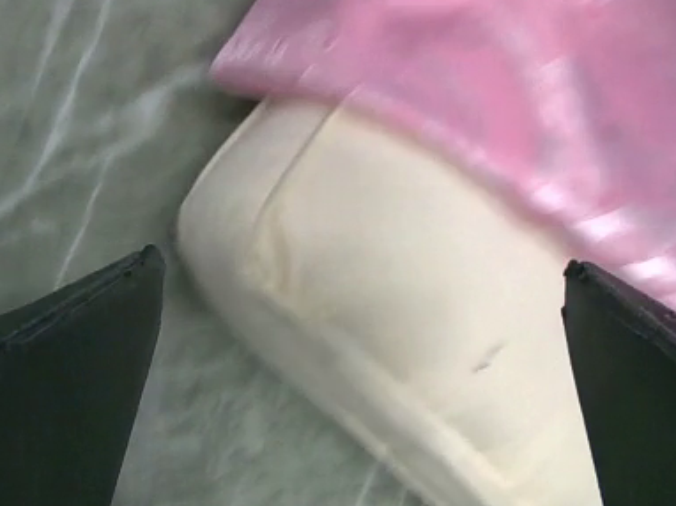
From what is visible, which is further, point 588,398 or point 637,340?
point 588,398

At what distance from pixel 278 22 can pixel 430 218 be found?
0.084 metres

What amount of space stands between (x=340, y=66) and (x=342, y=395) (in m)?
0.111

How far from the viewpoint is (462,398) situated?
248mm

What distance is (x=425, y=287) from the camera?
0.755ft

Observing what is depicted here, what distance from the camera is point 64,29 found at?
0.230 metres

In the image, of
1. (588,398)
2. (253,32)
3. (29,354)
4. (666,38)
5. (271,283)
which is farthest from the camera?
(666,38)

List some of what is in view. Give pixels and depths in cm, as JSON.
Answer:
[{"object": "pillowcase", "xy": [570, 62], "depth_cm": 26.6}]

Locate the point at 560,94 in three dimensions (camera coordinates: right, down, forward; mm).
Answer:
(86, -61, 258)

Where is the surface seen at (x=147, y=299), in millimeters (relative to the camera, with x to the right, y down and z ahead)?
(-38, 9, 144)

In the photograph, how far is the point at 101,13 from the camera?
0.237m

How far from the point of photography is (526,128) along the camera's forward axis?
24.8cm

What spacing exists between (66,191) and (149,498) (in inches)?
4.46

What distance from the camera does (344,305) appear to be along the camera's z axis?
0.704 feet

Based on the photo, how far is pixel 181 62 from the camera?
0.258 metres

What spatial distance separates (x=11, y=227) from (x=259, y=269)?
0.272 ft

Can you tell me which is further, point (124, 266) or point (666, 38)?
point (666, 38)

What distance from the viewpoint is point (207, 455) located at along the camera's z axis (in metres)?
0.276
